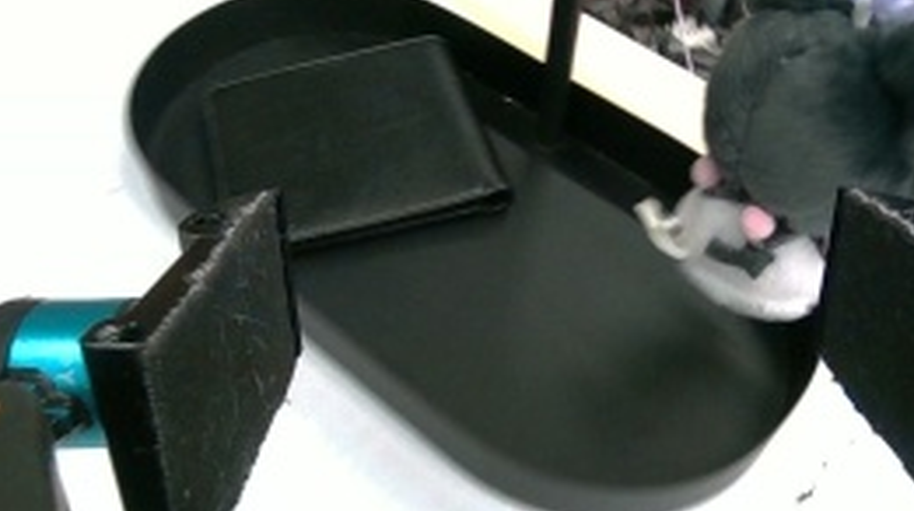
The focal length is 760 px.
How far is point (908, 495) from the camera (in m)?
0.255
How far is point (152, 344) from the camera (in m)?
0.070
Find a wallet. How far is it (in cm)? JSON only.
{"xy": [344, 131], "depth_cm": 31.9}
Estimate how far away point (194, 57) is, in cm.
34.2
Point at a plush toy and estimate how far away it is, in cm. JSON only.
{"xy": [866, 71], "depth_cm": 20.6}
